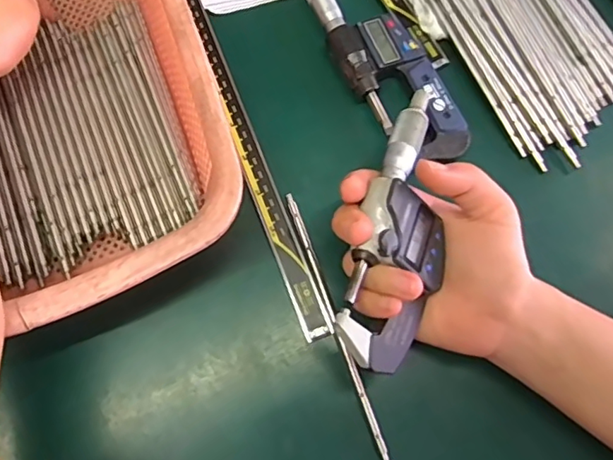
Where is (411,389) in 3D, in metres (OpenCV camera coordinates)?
(0.059, 0.091, 0.331)

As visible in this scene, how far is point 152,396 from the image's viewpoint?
0.317m

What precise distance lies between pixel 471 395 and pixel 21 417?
262 mm

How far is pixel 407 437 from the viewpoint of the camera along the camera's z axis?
322 mm

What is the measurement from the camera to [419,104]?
327mm

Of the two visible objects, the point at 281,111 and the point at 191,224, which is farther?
the point at 281,111

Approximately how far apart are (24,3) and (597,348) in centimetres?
36.5

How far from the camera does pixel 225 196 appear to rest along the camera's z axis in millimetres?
278

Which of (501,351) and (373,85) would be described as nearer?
(501,351)

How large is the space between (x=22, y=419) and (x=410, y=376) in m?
0.228

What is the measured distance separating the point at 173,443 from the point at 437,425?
148 mm

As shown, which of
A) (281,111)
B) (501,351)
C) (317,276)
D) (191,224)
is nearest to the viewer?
(191,224)

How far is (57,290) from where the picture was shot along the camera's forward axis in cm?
25.8

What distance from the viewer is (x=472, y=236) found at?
0.982 feet

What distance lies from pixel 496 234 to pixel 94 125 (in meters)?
0.247

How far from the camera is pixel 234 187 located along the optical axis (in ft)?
0.917

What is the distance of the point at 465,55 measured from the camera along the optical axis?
0.387 meters

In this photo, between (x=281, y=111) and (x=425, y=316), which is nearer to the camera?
(x=425, y=316)

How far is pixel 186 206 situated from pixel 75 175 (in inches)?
2.94

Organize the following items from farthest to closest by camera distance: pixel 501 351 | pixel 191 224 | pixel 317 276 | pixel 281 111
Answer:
pixel 281 111
pixel 317 276
pixel 501 351
pixel 191 224

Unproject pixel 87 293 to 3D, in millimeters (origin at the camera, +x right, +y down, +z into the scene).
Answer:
(-105, 30, 259)

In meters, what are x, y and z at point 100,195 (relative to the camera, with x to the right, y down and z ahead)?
(-0.127, -0.022, 0.328)

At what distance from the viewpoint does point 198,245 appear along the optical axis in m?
0.269
